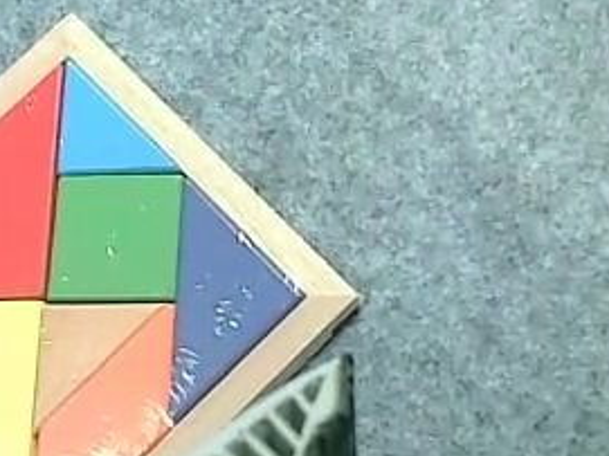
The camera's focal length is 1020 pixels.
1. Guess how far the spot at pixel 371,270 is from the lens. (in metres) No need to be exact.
0.30
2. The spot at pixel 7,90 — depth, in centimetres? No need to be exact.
34
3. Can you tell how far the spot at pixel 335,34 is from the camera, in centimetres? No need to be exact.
32
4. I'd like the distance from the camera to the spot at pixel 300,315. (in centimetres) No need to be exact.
30
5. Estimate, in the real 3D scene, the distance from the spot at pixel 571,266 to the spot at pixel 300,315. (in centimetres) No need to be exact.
8
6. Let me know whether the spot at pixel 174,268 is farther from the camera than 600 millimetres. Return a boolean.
false
